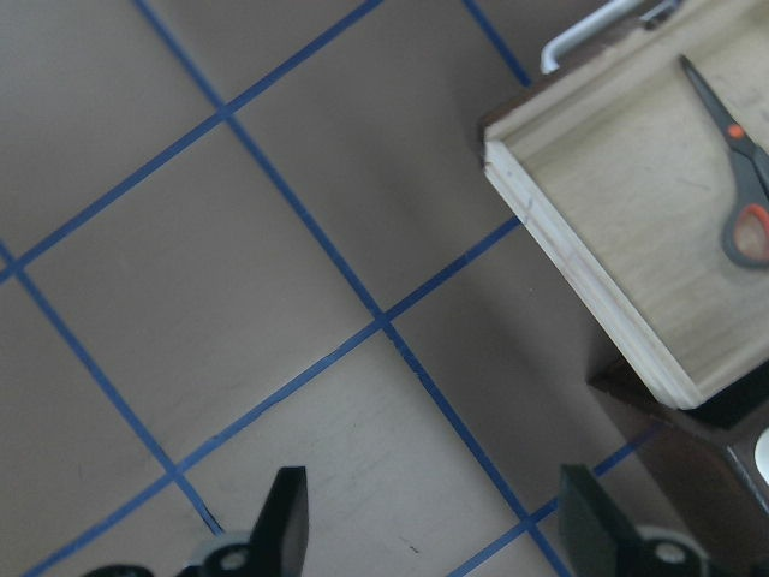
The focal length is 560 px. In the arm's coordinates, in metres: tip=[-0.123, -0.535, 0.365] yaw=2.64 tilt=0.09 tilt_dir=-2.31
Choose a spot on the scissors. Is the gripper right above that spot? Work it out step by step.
Scissors: at (746, 228)
Where the gripper would land: (393, 342)
Gap right in the picture: about 0.272 m
Gap up in the picture: about 0.098 m
Picture right, in the arm's axes = (cos(yaw), sin(yaw)) = (cos(2.64), sin(2.64)) = (-0.877, 0.481)
Picture up, in the arm's axes = (-sin(yaw), cos(yaw)) = (-0.481, -0.877)
Move = gap right * picture right + gap up * picture up = 0.272 * (-0.877, 0.481) + 0.098 * (-0.481, -0.877) = (-0.286, 0.045) m
Goal = tip + move = (-0.123, -0.535) + (-0.286, 0.045) = (-0.409, -0.490) m
Length of the move = sqrt((-0.286)^2 + 0.045^2) = 0.290 m
Lined up (within 0.02 m)? 0.290 >= 0.02, so no
